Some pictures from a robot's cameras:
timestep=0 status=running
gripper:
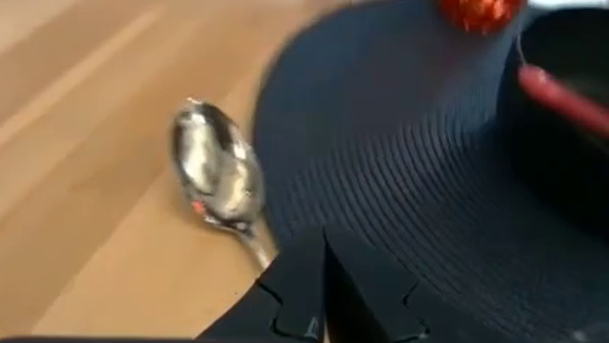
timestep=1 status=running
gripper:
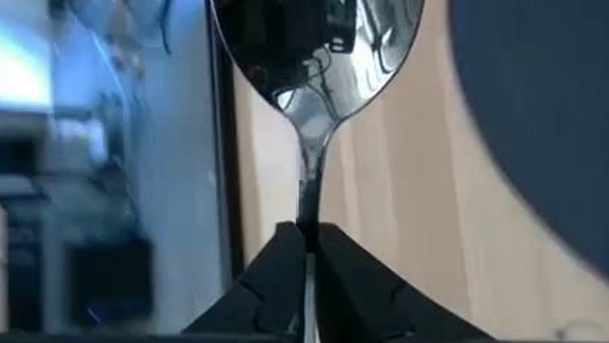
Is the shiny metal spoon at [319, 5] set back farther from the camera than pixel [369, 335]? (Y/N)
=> Y
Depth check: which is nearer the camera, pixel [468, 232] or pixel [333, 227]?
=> pixel [333, 227]
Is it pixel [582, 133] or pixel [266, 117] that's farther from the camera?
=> pixel [266, 117]
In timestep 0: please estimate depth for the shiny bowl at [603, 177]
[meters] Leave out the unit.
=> 0.233
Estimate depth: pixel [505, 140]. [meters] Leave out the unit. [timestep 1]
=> 0.269
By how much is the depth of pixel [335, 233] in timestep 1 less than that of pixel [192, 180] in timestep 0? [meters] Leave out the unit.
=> 0.132
